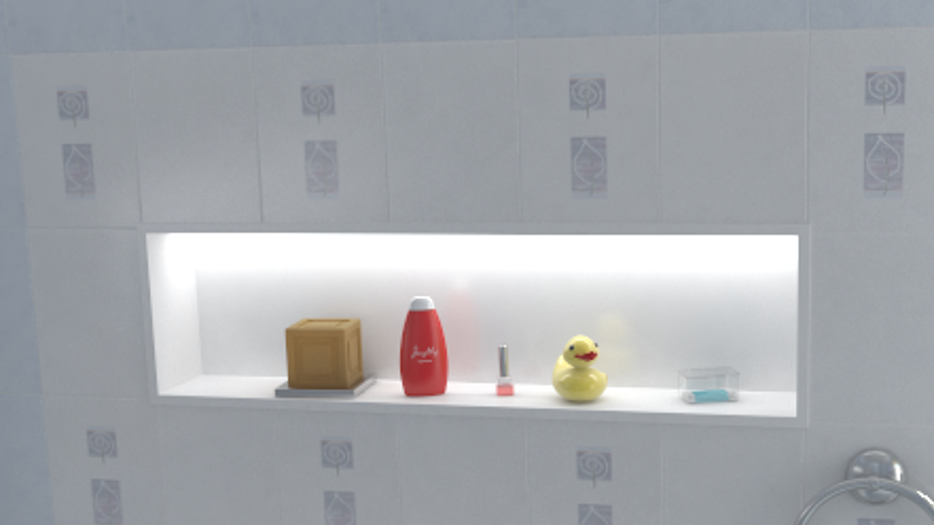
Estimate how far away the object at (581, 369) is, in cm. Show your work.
Edges: (579, 334), (580, 402)
Physical size ≈ 12.5 cm
Apparent size = √((580 − 579)² + (402 − 334)²) = 68 px
Focal length ≈ 1880 px
Depth = focal length × physical size ÷ apparent size = 1880 × 12.5 ÷ 68 = 345.6 cm
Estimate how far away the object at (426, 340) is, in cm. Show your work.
Edges: (424, 296), (423, 396)
Physical size ≈ 19.0 cm
Apparent size = √((424 − 423)² + (396 − 296)²) = 100 px
Depth = focal length × physical size ÷ apparent size = 1880 × 19.0 ÷ 100 = 357.2 cm
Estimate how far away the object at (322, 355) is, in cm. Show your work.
Edges: (287, 378), (370, 378)
Physical size ≈ 16.2 cm
Apparent size = 370 − 287 = 83 px
Depth = focal length × physical size ÷ apparent size = 1880 × 16.2 ÷ 83 = 366.9 cm
